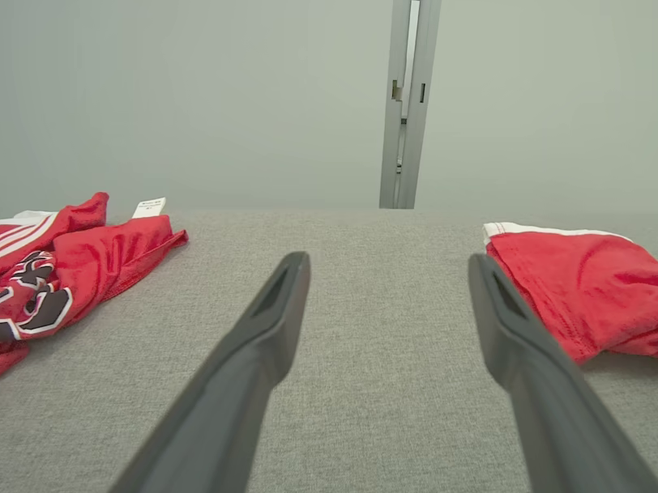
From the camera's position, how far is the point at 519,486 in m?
0.201

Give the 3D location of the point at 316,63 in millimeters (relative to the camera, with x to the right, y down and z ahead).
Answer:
(-20, -331, 716)

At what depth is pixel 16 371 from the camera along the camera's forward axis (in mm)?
274

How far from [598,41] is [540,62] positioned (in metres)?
0.121

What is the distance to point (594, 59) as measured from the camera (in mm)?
707

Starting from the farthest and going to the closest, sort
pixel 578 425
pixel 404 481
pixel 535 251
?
1. pixel 535 251
2. pixel 404 481
3. pixel 578 425

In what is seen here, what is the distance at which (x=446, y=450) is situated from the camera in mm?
219

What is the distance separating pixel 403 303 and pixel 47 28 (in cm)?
75.2

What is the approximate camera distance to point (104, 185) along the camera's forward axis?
811mm

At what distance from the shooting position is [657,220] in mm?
512

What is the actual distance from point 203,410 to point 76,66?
0.835 meters

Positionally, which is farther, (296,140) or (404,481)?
(296,140)

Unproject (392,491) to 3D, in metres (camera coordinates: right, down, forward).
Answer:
(0.033, 0.128, 0.203)

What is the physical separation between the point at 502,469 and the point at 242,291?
0.231m

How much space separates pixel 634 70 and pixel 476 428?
0.860 meters

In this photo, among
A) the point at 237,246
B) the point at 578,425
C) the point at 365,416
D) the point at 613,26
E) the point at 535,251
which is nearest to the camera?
the point at 578,425

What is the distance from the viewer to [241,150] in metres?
0.787

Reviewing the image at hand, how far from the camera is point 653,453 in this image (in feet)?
0.692

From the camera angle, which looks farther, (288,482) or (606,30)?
(606,30)

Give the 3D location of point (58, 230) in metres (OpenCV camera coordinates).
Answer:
(-0.252, -0.016, 0.397)

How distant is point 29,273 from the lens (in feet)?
1.012

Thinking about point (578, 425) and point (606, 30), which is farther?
point (606, 30)

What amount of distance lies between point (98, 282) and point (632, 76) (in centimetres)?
96.4
